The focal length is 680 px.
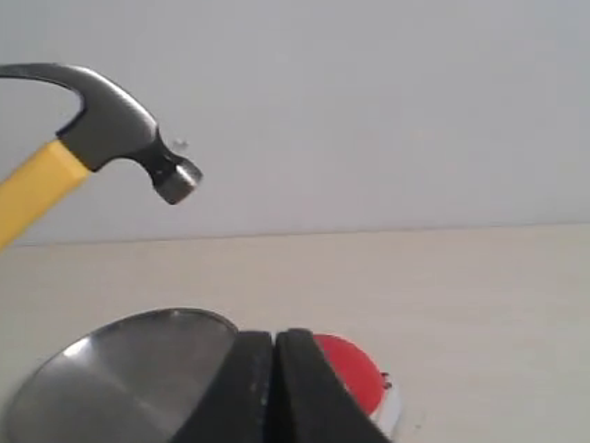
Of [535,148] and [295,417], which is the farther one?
[535,148]

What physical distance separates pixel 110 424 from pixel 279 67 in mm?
366

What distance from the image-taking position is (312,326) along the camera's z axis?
2.002 ft

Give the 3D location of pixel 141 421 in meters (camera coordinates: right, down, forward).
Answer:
(-0.121, 0.157, 0.543)

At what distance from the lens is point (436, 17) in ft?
1.987

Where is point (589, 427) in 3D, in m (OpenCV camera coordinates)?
(0.182, 0.127, 0.442)

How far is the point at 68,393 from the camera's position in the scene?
59.1cm

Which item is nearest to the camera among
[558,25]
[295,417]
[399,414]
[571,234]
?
[295,417]

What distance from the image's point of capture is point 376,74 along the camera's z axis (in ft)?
2.138

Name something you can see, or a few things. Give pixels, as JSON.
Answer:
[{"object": "hammer", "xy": [96, 119]}]

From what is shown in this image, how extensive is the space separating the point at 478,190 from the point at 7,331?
51.4 centimetres

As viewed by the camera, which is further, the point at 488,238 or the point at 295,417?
the point at 488,238

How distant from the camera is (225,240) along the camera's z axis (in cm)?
81.1

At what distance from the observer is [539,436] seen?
17.48 inches

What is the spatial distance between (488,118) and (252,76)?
235mm

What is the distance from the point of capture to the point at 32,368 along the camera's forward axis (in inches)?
25.65

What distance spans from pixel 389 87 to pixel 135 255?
0.379m

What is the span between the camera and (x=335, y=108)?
68.4 cm
